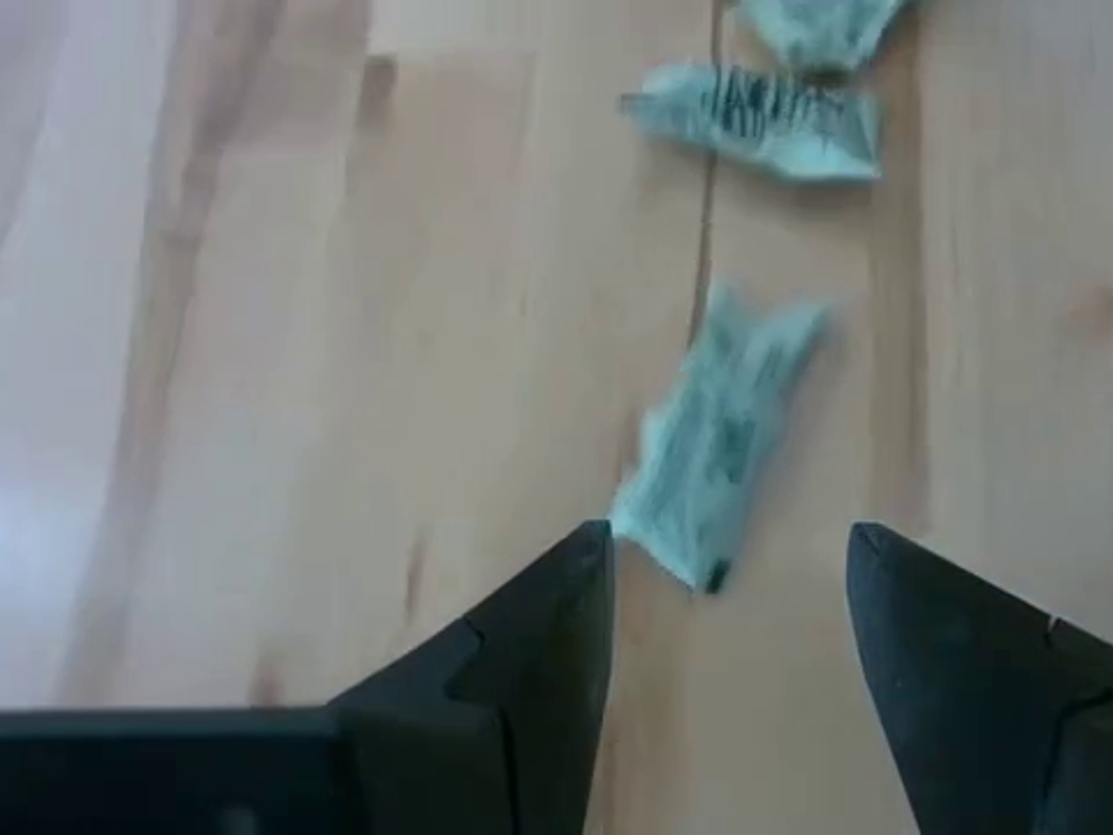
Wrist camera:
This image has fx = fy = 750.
How long is the Truvia sachet located at [789, 126] in reality? (Unit: millimeters)
Answer: 50
Edge to edge, how wide is the Truvia sachet located at [789, 126]? (Unit: millimeters)
Answer: 18
Report the depth value at the Truvia sachet located at [789, 126]. (Unit: millimeters)
Answer: 151
